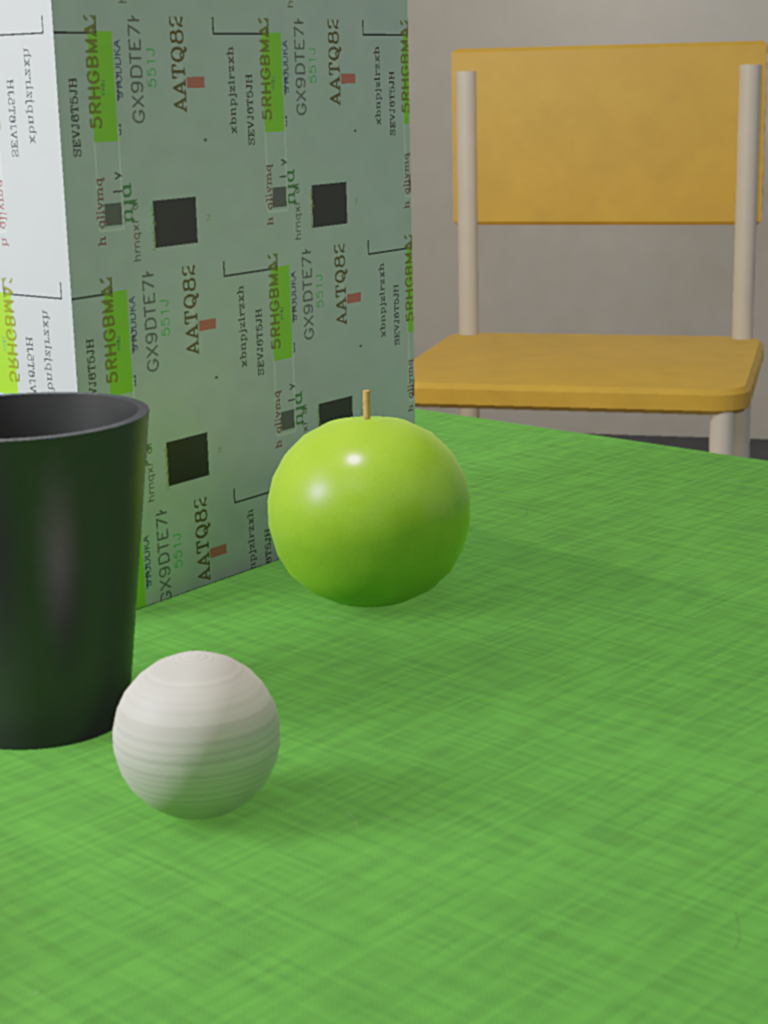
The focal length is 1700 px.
Say the depth of the ball near (196, 735). Give it in centimetres. Roughly is fine.
Approximately 42 centimetres.
If you measured from the camera, would the surface at (23, 251) or the surface at (420, 196) be closer?
Looks like the surface at (23, 251).
What depth would a depth sensor at the camera report for the surface at (381, 451) in centimetres? Roughly is fine.
58 centimetres.
is the camera less than 40 centimetres away from the surface at (394, 500)
(Y/N)
N
Say the depth of the surface at (0, 325). Give it in centimetres. Roughly is fine.
59 centimetres from the camera.
Under 100 centimetres from the camera, the surface at (119, 279)? (Y/N)
Y
Let me know the depth of the surface at (261, 163). Give it in centimetres. Roughly is fine.
It's roughly 63 centimetres from the lens.
